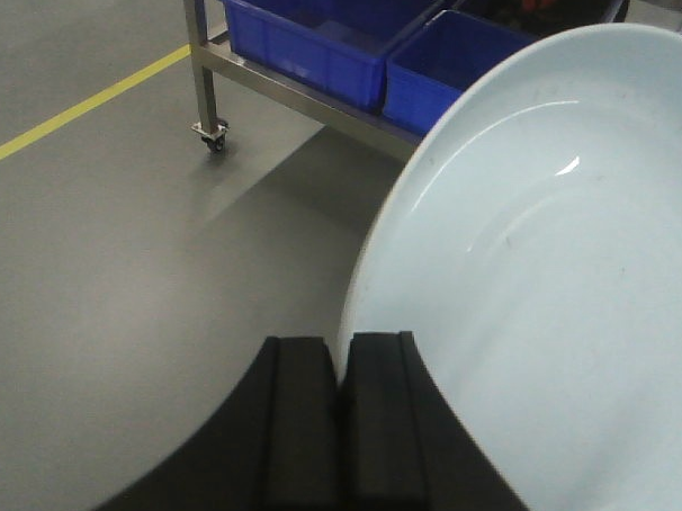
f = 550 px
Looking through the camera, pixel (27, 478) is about 106.6 cm away.
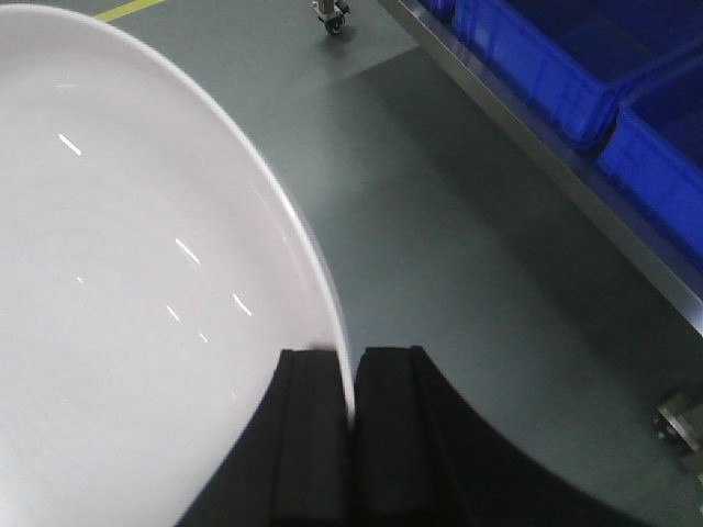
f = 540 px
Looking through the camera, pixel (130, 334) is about 16.6 cm away.
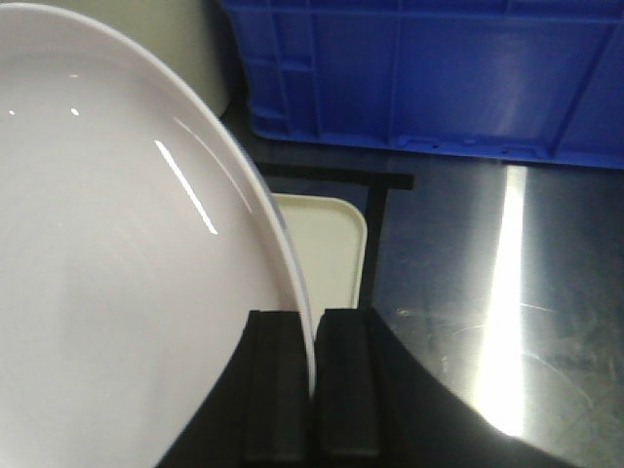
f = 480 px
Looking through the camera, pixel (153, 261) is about 16.3 cm away.
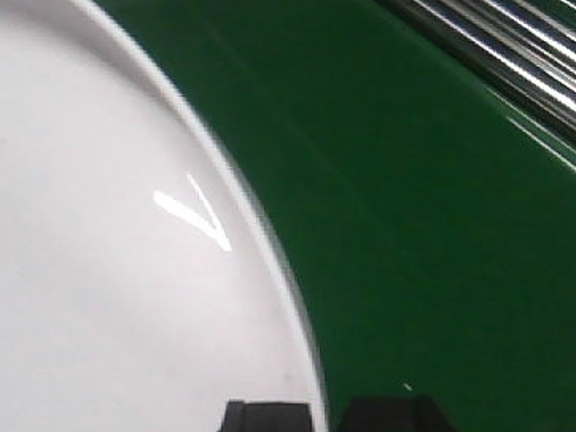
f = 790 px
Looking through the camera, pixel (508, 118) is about 53.9 cm away.
